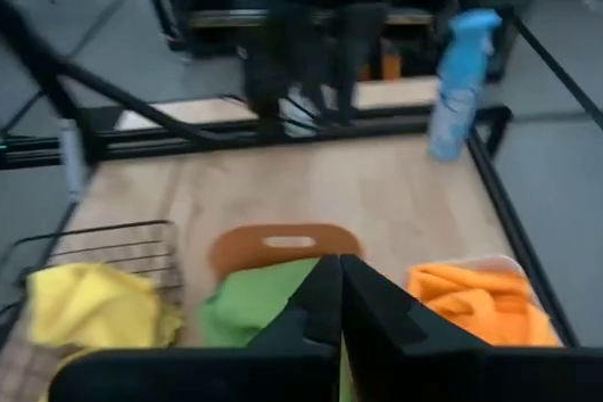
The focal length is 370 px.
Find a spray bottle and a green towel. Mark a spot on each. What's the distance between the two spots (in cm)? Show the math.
Spray bottle: at (463, 66), depth ≈ 51.2 cm
Green towel: at (240, 309), depth ≈ 41.5 cm
Gap in the image plane ≈ 42.6 cm
Depth gap = 51.2 - 41.5 = 9.7 cm
Straight-line distance = √(gap in the image plane² + depth gap²) = √(42.6² + 9.7²) = 43.7 cm
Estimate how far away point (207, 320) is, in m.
0.405
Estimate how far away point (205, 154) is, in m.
0.725
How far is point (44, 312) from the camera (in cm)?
42.2
